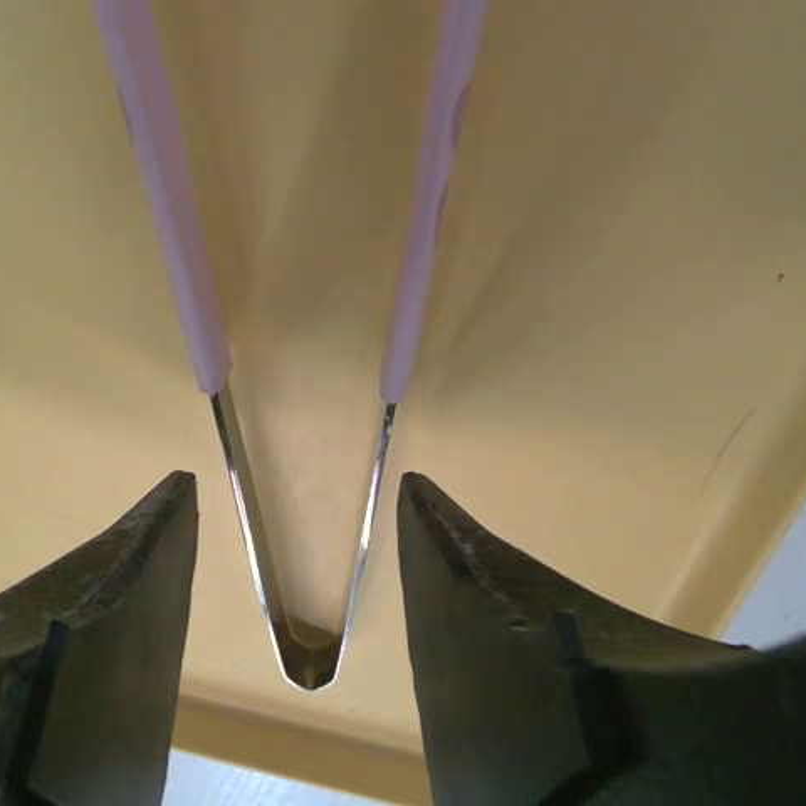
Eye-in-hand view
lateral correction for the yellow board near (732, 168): right
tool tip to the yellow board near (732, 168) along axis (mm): 41
